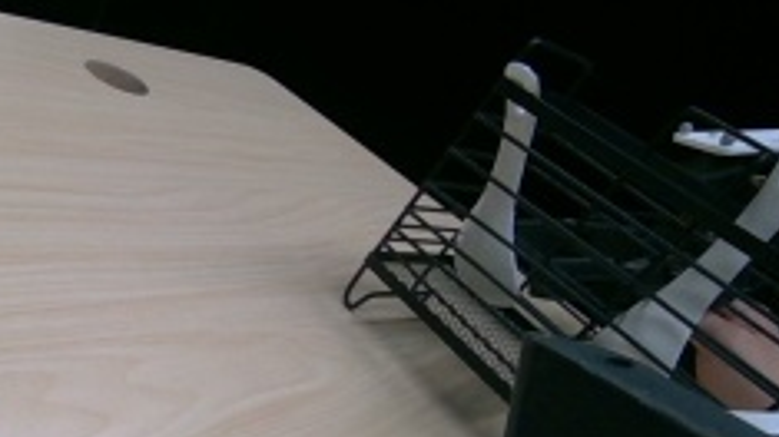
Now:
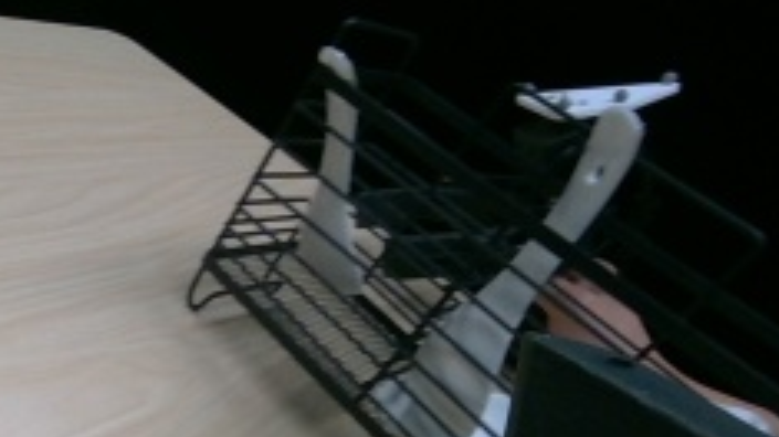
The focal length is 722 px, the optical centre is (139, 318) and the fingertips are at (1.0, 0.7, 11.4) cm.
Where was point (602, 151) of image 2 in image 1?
out of view
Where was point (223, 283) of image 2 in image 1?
[385, 281]
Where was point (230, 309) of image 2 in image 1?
[382, 312]
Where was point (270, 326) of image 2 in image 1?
[432, 321]
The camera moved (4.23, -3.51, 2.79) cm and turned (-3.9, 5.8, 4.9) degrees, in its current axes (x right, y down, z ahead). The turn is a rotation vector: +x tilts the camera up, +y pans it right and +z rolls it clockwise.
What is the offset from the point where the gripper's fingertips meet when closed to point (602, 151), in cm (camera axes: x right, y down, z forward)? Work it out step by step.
Same point in image 1: out of view, so can't triangulate
Estimated depth ≈ 22.0 cm
Right of the camera ≈ 14.3 cm
Down from the camera ≈ -5.2 cm
Offset = (right, down, depth) − fingertips = (14.3, -5.2, 22.0) − (1.0, 0.7, 11.4) = (13.3, -5.9, 10.6) cm
Between the fingers? no
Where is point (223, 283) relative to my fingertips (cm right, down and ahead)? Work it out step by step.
Same point in image 1: (385, 281)
Lens distortion: small
Without the rotation = (385, 281) rotated by (3.9, -5.8, -4.9) degrees = (301, 216)
Disparity in x = 301 − 223 = 78 px
Pixels from centre = 301 − 139 = 162 px
Depth = (focal length × move right − pixels from centre × move ahead) / disparity = (722 × 4.23 − 162 × 2.79) / 78 = (3054.06 − 451.98) / 78 = 2602.08 / 78 = 33.4 cm
Right of the camera = (x − centre x) × depth / focal length = (223 − 139) × 33.4 / 722 = 3.9 cm
Down from the camera = (y − centre y) × depth / focal length = (283 − 318) × 33.4 / 722 = -1.6 cm
Offset = (right, down, depth) − fingertips = (3.9, -1.6, 33.4) − (1.0, 0.7, 11.4) = (2.9, -2.3, 22.0) cm
Between the fingers? no
